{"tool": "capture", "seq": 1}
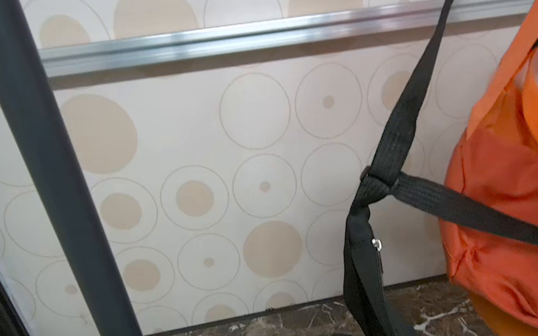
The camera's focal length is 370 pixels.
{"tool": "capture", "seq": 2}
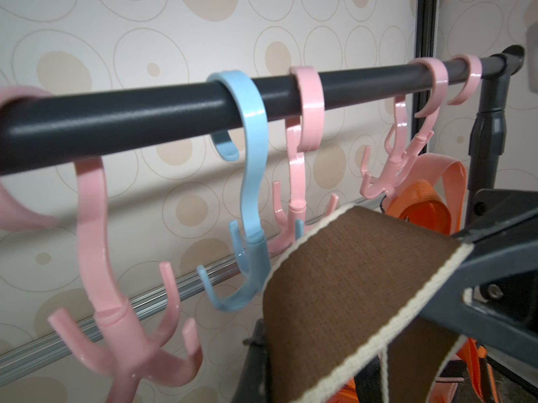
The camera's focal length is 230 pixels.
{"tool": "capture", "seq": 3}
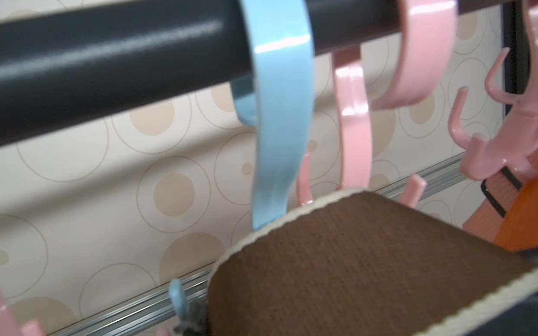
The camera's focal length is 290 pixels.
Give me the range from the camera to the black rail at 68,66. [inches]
The camera is separated from the black rail at 68,66 by 1.7 inches.
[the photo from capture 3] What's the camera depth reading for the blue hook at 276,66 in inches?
From where the picture was taken, the blue hook at 276,66 is about 2.2 inches away.
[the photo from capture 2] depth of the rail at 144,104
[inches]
Measured from the camera, the rail at 144,104 is 3.0 inches away.
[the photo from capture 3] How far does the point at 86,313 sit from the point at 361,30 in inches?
The distance separating the point at 361,30 and the point at 86,313 is roughly 17.9 inches.
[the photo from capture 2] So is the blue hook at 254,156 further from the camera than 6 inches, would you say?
No
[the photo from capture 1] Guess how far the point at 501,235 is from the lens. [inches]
The distance from the camera to the point at 501,235 comes out to 10.1 inches.
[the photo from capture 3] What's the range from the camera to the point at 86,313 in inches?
The distance from the camera to the point at 86,313 comes out to 14.5 inches.
